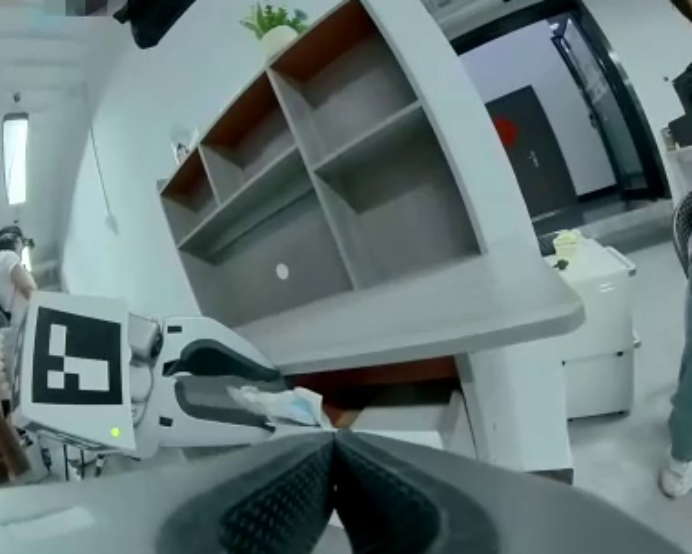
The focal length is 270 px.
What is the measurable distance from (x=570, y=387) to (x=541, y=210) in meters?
4.67

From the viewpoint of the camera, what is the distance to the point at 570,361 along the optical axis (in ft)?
2.37

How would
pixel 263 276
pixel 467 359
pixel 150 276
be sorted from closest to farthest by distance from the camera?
pixel 467 359, pixel 263 276, pixel 150 276

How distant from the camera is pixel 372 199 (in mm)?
629

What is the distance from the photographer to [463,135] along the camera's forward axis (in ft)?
1.65

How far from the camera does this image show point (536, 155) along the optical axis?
13.344 ft

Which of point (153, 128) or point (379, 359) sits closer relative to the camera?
point (379, 359)

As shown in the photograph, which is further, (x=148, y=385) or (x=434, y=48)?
(x=434, y=48)

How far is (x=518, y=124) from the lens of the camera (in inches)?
159.78

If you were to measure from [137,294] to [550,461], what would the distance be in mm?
2114

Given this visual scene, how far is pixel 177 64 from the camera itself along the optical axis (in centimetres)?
84.0

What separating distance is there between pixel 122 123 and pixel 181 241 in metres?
0.99

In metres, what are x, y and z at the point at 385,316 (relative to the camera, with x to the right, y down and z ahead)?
(0.041, 0.041, 0.283)

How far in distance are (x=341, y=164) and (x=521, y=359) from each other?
579 millimetres

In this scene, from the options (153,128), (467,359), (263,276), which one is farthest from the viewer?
(153,128)

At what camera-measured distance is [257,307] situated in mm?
914

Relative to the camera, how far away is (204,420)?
0.18 m

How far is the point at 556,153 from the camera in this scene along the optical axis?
3910mm

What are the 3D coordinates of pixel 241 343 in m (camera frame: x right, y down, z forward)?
(-0.096, 0.061, 0.239)

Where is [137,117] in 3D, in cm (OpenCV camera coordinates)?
(-102.1, -80.4, 105.5)

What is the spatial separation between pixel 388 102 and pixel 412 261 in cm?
35.9

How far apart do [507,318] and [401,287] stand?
276 millimetres
